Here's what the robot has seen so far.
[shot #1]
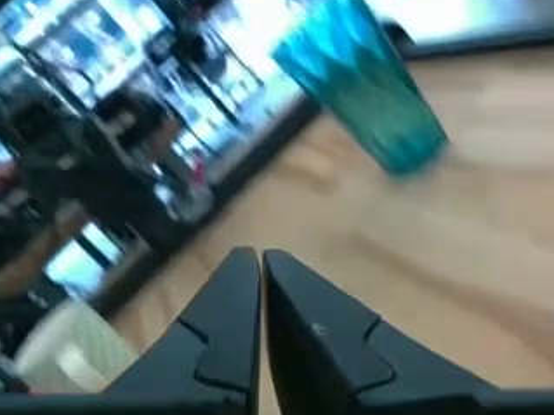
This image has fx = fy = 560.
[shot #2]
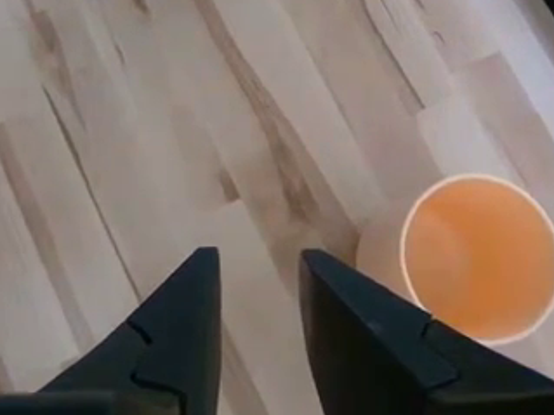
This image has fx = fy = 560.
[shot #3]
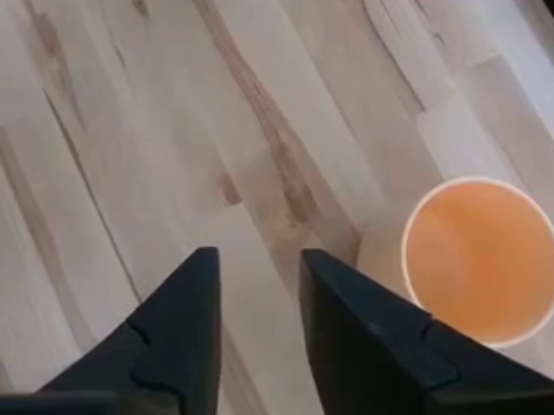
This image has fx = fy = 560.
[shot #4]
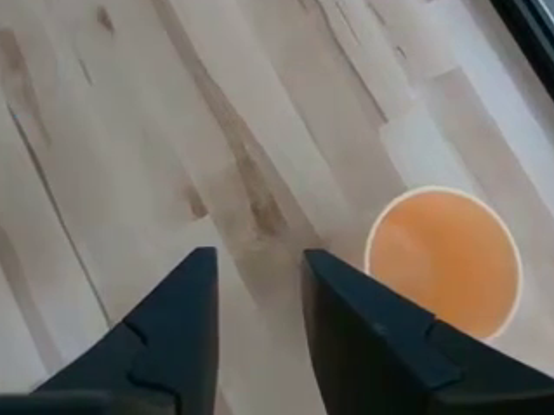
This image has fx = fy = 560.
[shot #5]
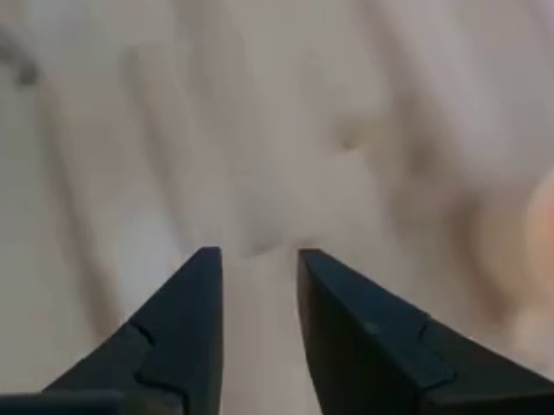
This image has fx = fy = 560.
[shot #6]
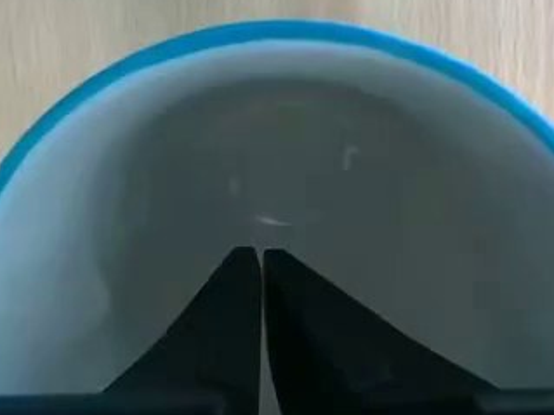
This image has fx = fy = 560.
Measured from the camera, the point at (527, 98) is 20.9 centimeters away.
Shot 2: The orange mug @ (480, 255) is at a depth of 36.2 centimeters.
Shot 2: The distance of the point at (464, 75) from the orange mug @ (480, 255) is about 13.6 centimeters.
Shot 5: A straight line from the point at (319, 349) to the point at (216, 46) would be 30.9 centimeters long.
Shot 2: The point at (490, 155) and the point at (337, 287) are 35.0 centimeters apart.
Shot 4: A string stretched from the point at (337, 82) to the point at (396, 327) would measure 35.1 centimeters.
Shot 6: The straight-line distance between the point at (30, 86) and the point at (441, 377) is 19.8 centimeters.
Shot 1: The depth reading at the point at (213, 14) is 416.0 centimeters.
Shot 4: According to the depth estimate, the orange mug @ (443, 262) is 36.5 centimeters from the camera.
